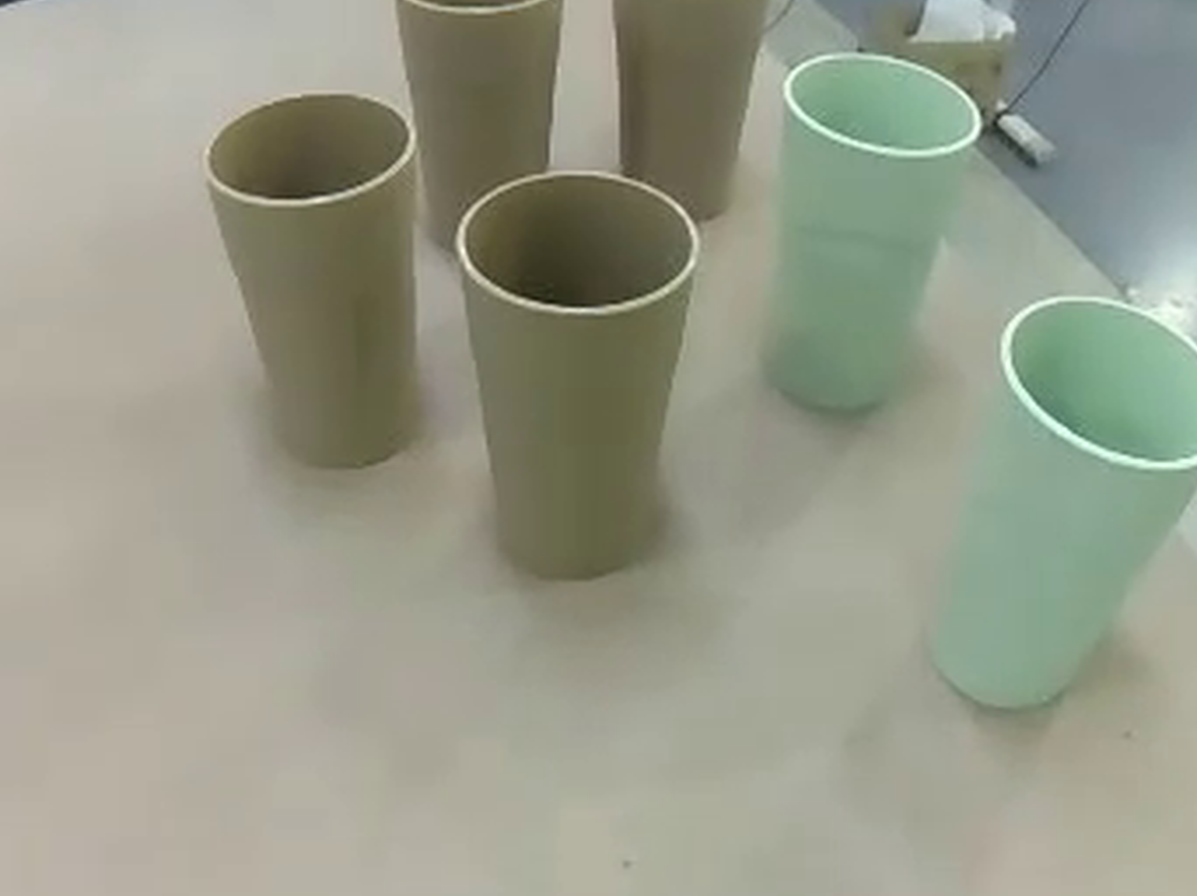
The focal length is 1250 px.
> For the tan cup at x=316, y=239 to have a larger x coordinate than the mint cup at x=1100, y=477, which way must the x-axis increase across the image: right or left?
left
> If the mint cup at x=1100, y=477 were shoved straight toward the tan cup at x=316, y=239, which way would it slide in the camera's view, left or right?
left
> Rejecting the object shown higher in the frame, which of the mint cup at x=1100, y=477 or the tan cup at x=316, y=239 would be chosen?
the mint cup
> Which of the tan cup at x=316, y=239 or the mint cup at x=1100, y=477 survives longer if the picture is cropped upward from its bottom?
the tan cup
